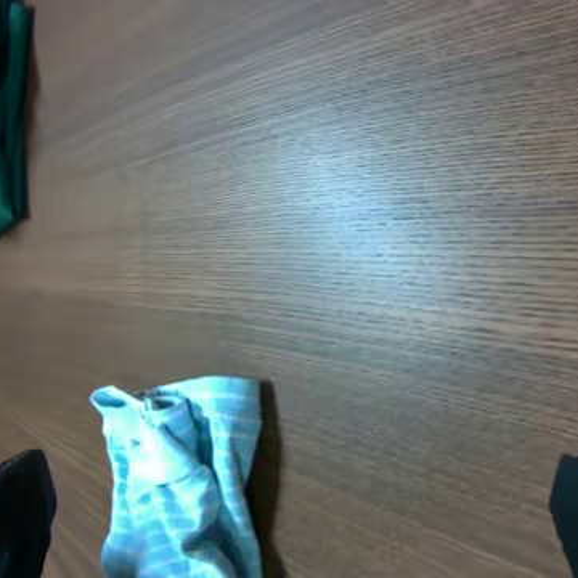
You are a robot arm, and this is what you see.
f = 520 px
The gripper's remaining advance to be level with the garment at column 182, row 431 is 16 cm.
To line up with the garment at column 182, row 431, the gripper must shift left.
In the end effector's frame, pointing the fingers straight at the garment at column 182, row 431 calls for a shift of 8 cm left and 13 cm down.
